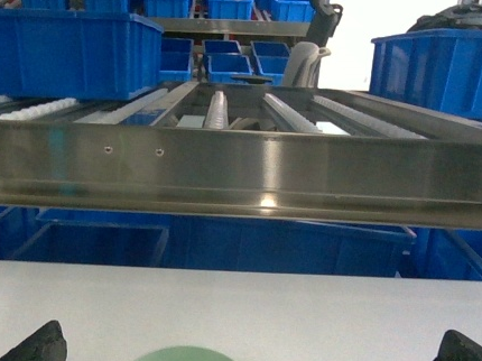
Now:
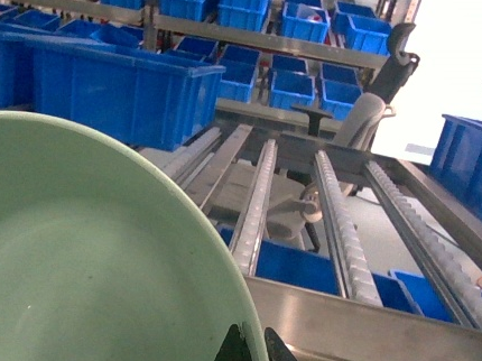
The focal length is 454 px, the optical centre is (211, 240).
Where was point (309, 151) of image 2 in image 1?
[257, 97]
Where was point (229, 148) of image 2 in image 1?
[180, 90]
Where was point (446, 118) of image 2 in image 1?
[375, 42]
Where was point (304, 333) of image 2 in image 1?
[286, 176]
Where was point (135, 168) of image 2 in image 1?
moved
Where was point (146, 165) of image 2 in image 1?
moved
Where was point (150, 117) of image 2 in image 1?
[101, 69]
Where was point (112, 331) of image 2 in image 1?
out of view
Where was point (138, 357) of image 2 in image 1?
out of view
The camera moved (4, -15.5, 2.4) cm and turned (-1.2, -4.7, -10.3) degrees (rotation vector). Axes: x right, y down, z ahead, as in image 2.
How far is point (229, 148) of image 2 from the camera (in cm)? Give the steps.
Match in image 1: (180, 90)
Lens distortion: small
With the camera's turn undone = (180, 90) rotated by (1.2, 4.7, 10.3) degrees = (245, 80)
Shift in y = 80 - 148 = -68 px
Pixels from centre = 80 - 240 = -160 px
Depth = (focal length × move down - pixels from centre × move ahead) / shift = (454 × (-15.5) - (-160) × 2.4) / (-68) = (-7037 - (-384)) / (-68) = -6653 / (-68) = 97.8 cm
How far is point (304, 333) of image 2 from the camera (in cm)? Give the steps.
Match in image 1: (286, 176)
Lens distortion: small
With the camera's turn undone = (286, 176) rotated by (1.2, 4.7, 10.3) degrees = (336, 183)
Shift in y = 183 - 333 = -150 px
Pixels from centre = 183 - 240 = -57 px
Depth = (focal length × move down - pixels from centre × move ahead) / shift = (454 × (-15.5) - (-57) × 2.4) / (-150) = (-7037 - (-136.8)) / (-150) = -6900.2 / (-150) = 46.0 cm
